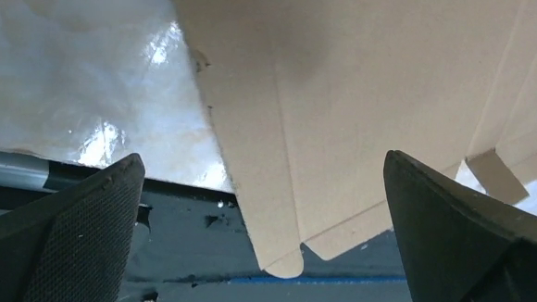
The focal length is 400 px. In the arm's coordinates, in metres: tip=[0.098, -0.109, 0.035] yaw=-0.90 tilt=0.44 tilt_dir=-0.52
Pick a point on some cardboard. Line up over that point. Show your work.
Cardboard: pixel (427, 28)
Spot straight below the gripper: (238, 112)
Error right in the picture ≈ 0.093 m
Error up in the picture ≈ 0.021 m
Picture right, in the arm's axes = (cos(yaw), sin(yaw)) = (cos(-0.90), sin(-0.90)) = (0.622, -0.783)
Picture up, in the arm's axes = (-sin(yaw), cos(yaw)) = (0.783, 0.622)
Move = error right × picture right + error up × picture up = 0.093 × (0.622, -0.783) + 0.021 × (0.783, 0.622) = (0.074, -0.060) m
Target = tip + move = (0.098, -0.109) + (0.074, -0.060) = (0.172, -0.169) m
Distance to move = √(0.074² + (-0.060)²) = 0.095 m
Lined up before moving (within 0.02 m)? 0.095 ≥ 0.02, so no
